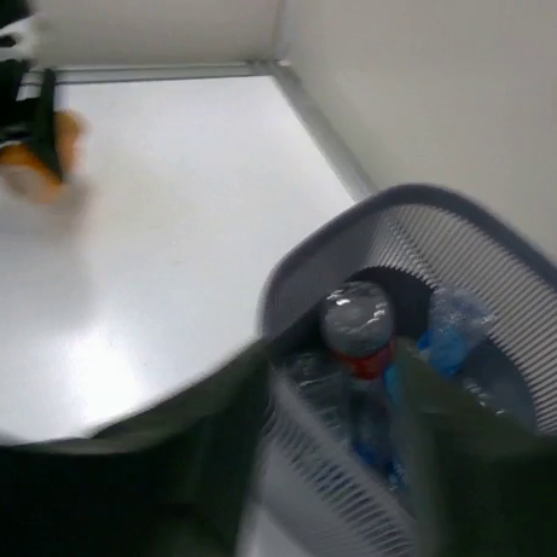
What is the forward (approach-axis) distance from the jaw tips to the bottle at (357,313), in millimeters? Leave out the unit. Answer: 154
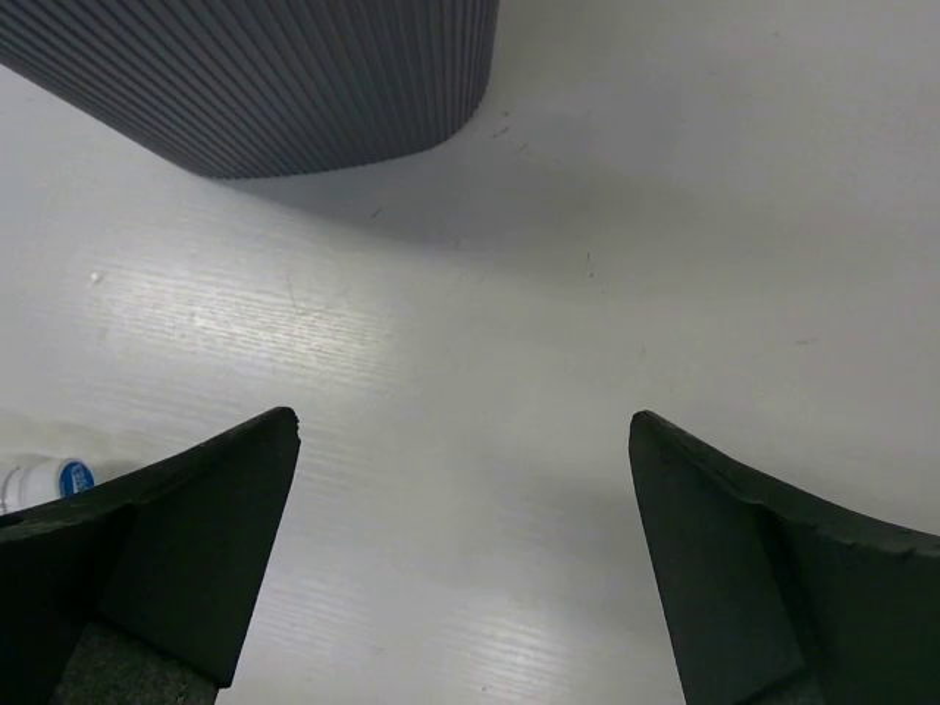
What is the forward (approach-axis) distance from the jaw tips to the bottle, in millimeters? Leave out the unit. Answer: 38
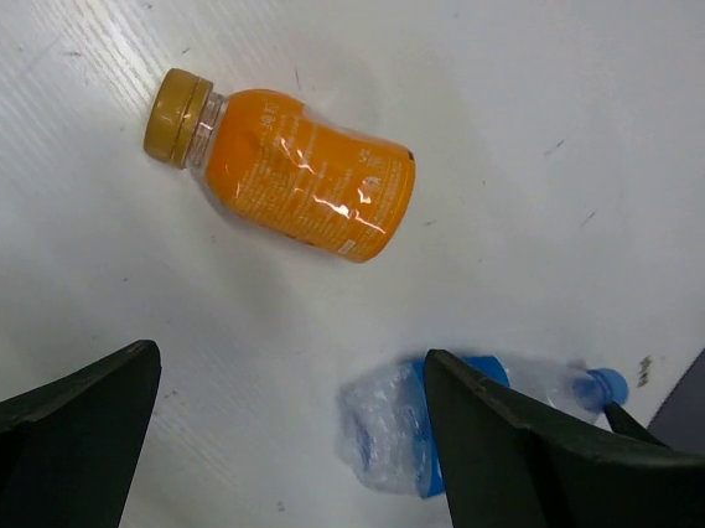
What is the forward (approach-axis) distance from the jaw tips to the bottle at (324,185), in millimeters? Leave out the unit. Answer: 87
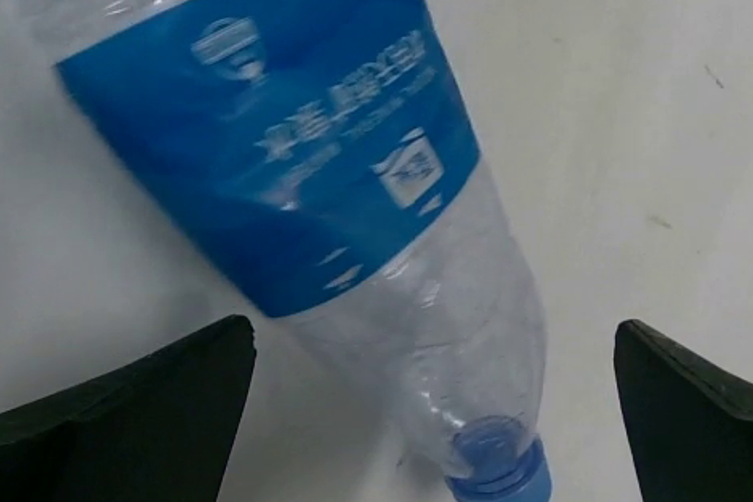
What is the forward (approach-axis) distance from the jaw tips to the bottle, in millimeters? Leave out the unit. Answer: 21
